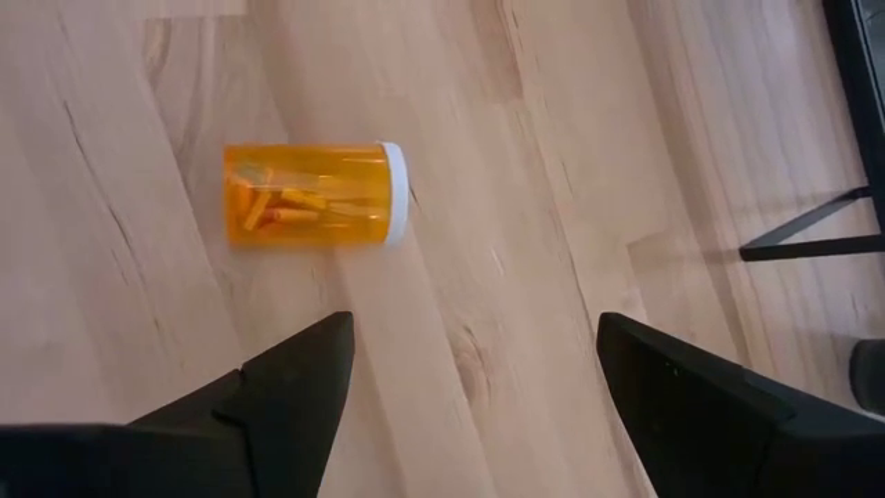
What is the longest measurement of the orange bottle at pixel (x=317, y=197), in centimetres? Roughly is fine. Leave out the unit.
7
Determine whether the orange bottle at pixel (x=317, y=197) is narrower than 6 cm.
yes
